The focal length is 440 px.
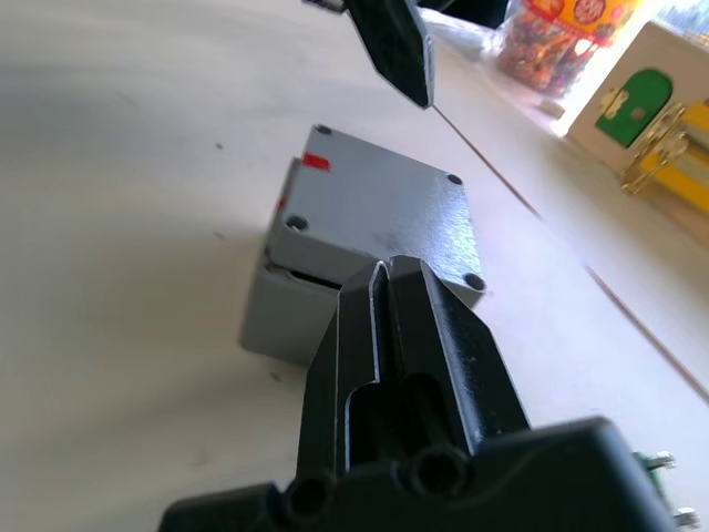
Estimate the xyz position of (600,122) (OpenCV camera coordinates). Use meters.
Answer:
(0.225, -0.129, 0.392)

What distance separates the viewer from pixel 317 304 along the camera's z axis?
0.426 ft

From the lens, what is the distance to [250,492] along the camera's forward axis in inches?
2.37

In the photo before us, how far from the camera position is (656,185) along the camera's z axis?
0.364 m

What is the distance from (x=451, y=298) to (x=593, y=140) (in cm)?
40.6

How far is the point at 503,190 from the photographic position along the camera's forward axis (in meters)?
0.300

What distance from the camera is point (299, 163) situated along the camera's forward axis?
0.149 meters

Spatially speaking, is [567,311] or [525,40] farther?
[525,40]

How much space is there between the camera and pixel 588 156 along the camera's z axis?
411 millimetres

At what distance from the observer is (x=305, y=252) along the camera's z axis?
0.120 meters

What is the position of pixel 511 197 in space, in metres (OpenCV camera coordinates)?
(0.107, -0.045, 0.295)

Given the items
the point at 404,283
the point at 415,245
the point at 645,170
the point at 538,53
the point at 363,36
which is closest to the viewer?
the point at 404,283

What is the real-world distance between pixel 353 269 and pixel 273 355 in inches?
1.56

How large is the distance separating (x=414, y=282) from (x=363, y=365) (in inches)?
0.80

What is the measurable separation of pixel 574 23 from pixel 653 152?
187mm

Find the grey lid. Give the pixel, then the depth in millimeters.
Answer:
(381,218), 139 millimeters

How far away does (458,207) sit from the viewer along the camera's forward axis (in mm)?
159

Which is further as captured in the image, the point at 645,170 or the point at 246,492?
the point at 645,170
